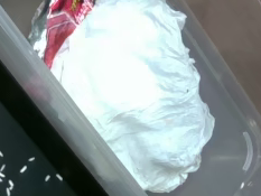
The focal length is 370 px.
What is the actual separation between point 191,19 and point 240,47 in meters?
0.054

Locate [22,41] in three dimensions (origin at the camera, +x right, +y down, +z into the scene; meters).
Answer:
(-0.056, -0.028, 0.181)

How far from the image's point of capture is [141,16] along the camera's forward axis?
261mm

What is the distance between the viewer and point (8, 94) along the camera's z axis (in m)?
0.266

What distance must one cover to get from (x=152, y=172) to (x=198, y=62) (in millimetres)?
124

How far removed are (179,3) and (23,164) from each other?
209 millimetres

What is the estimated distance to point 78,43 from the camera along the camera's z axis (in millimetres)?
275

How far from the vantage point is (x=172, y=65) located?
10.70 inches

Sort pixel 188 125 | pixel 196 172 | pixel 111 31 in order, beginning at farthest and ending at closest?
pixel 196 172, pixel 188 125, pixel 111 31

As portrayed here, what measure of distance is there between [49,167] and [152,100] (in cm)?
9.7

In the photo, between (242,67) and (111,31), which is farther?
(242,67)

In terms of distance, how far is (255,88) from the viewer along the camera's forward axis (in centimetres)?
36.2

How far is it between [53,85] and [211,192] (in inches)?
8.84

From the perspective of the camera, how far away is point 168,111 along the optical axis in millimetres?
285

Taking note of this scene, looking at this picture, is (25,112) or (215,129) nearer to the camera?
(25,112)

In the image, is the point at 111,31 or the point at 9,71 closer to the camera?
the point at 9,71

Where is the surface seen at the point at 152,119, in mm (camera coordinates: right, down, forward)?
(17, 17, 286)

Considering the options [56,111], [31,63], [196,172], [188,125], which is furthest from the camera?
[196,172]

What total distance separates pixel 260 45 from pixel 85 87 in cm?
15.7

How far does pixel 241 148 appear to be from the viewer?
37.7 cm

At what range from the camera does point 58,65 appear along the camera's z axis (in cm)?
27.5

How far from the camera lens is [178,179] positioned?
32.5cm

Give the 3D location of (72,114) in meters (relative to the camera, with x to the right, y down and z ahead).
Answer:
(-0.032, 0.009, 0.198)
